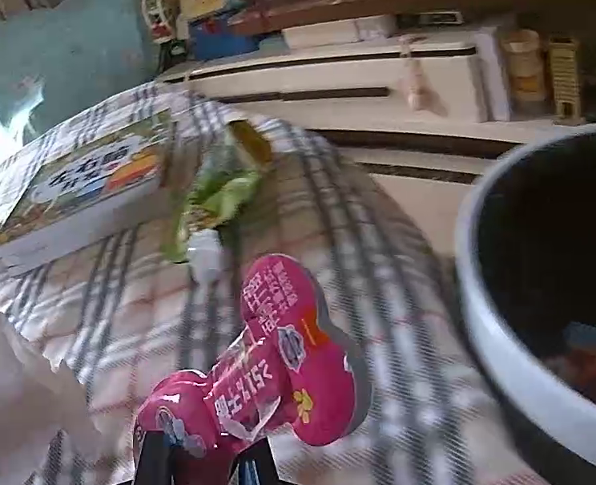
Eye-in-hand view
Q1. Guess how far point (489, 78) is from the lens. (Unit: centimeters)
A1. Approx. 103.9 cm.

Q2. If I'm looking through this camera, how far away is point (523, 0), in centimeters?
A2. Approx. 87.1 cm.

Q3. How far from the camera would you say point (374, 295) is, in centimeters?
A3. Approx. 20.9 cm.

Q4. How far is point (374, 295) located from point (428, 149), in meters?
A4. Approx. 1.112 m.

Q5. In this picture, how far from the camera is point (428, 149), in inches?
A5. Approx. 48.9 in.

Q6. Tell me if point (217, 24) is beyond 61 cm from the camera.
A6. Yep.

